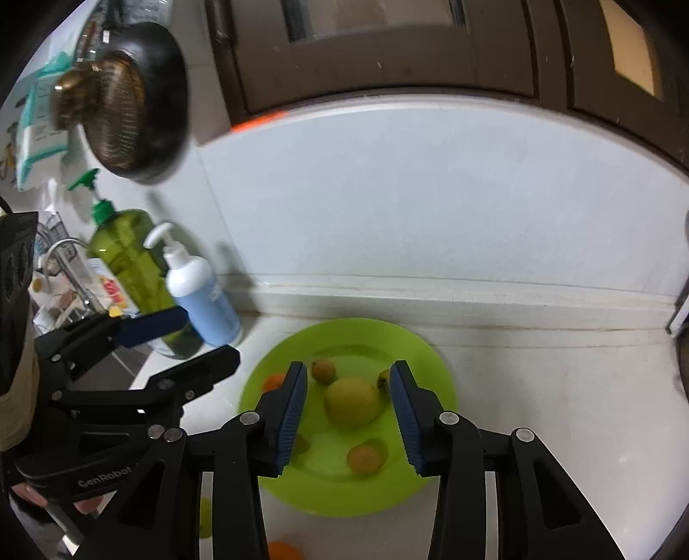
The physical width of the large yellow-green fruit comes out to 2 in.
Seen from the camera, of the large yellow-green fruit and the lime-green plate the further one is the lime-green plate.
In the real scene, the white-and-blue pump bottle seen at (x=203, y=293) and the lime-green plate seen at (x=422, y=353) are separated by 10 in, point to point.
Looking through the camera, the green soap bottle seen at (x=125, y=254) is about 9 in away.
